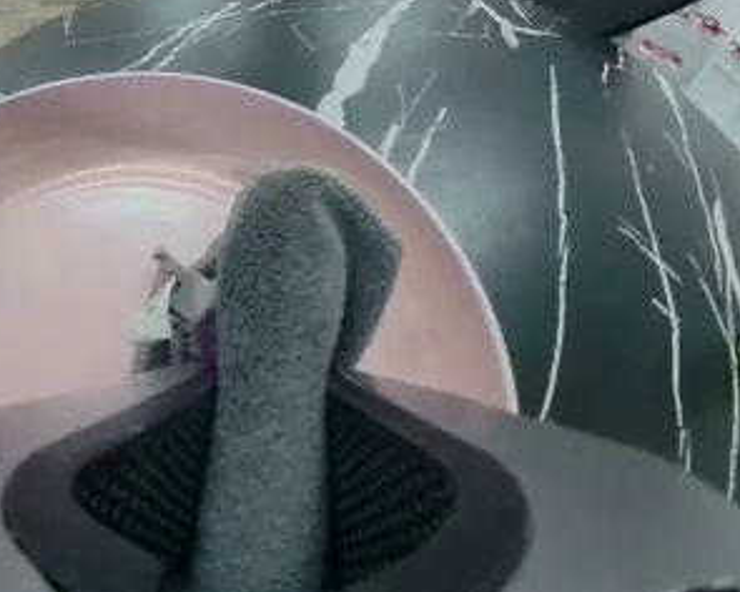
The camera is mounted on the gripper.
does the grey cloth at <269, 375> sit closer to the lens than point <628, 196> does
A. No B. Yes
B
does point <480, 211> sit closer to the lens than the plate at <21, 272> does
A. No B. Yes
A
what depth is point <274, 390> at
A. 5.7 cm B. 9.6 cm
B
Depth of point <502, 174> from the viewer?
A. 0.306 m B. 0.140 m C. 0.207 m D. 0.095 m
C
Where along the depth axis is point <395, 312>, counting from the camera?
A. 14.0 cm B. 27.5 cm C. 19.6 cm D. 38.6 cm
A
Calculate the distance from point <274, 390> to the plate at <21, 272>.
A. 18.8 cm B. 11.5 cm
B
